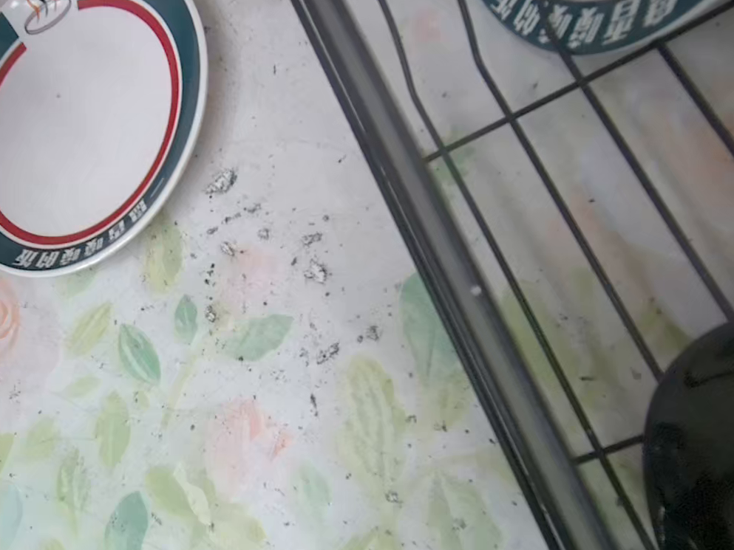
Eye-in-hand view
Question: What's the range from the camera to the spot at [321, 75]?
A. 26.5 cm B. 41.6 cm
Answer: A

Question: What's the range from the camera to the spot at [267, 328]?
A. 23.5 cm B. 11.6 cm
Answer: A

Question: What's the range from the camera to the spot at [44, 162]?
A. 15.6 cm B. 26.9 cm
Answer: B

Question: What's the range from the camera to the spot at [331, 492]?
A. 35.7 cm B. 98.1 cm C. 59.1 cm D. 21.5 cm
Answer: D

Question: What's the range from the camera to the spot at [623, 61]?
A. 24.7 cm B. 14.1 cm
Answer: A

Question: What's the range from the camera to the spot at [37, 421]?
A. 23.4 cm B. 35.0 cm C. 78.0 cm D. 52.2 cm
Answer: A

